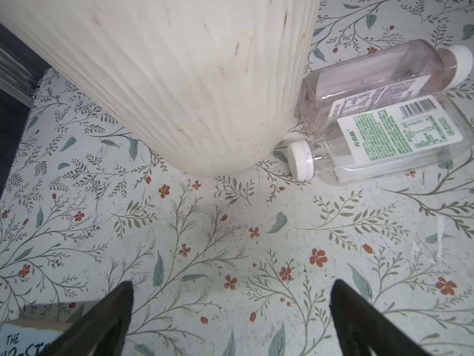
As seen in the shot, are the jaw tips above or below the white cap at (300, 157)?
below
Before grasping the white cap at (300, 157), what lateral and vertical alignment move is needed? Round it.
right 7 cm, up 1 cm
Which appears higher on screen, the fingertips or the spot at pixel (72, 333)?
the fingertips
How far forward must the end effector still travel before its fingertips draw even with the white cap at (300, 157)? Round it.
12 cm
